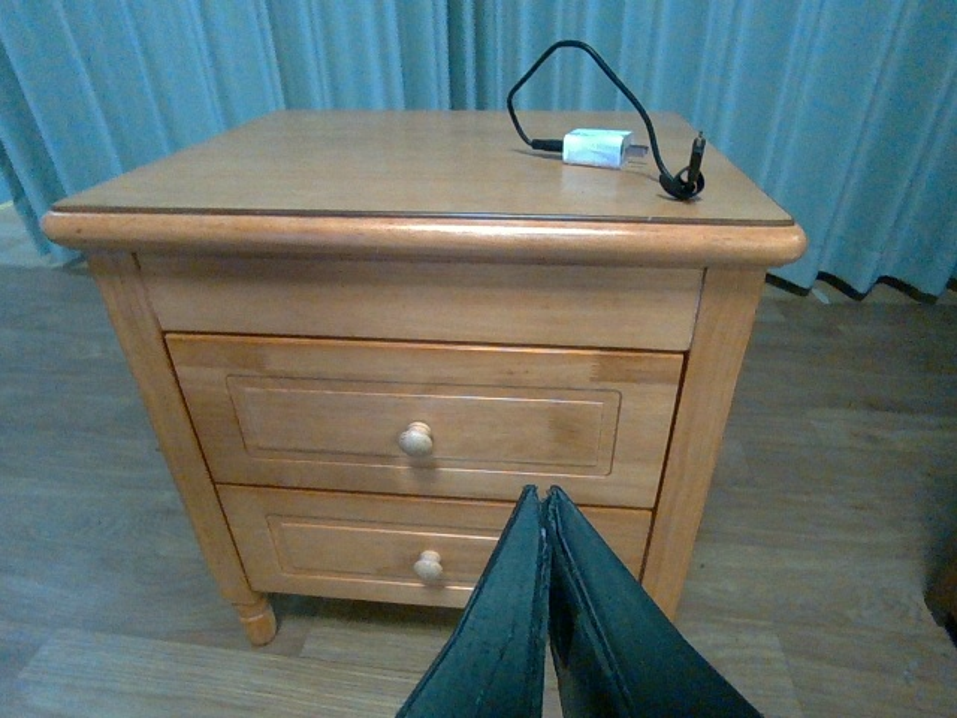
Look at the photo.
Prompt: To shrink the gap between the white charger plug and the round knob, which way in the picture should the white charger plug be slid, left or right? Answer in JSON.
Response: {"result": "left"}

Prompt: Which way in the image would the white charger plug need to slide to cover the round knob, left or right? Answer in JSON.
Response: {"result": "left"}

Prompt: A scanner reads this picture one horizontal line at a time, beginning with the top line. Which of the white charger plug or the round knob does it reach first? Answer in JSON.
Response: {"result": "the white charger plug"}

